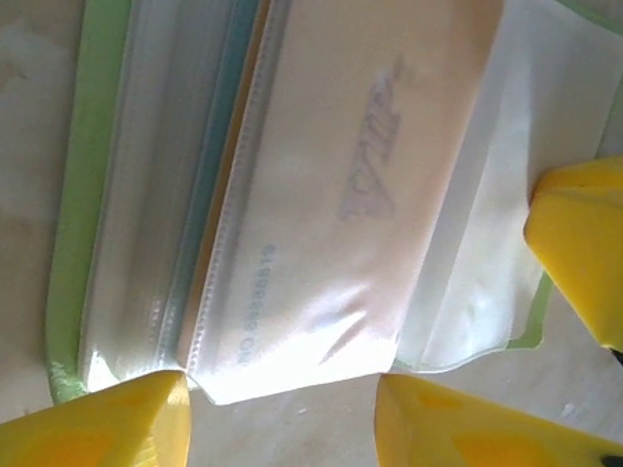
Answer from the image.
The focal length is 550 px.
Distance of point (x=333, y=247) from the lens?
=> around 4 inches
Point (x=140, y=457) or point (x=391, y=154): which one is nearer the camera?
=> point (x=140, y=457)
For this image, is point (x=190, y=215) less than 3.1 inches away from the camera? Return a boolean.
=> false
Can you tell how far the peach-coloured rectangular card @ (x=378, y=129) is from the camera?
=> around 4 inches
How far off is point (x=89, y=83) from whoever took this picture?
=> around 3 inches
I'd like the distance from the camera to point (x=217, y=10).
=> around 4 inches
